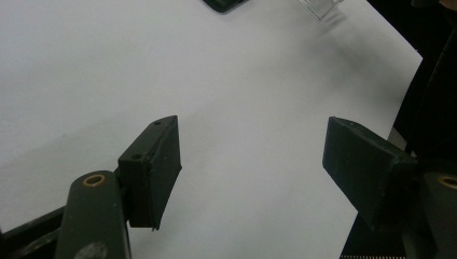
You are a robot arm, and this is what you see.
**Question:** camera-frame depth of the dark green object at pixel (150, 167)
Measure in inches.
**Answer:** 3.3

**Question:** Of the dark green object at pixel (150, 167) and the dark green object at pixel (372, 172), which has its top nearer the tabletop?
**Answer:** dark green object at pixel (150, 167)

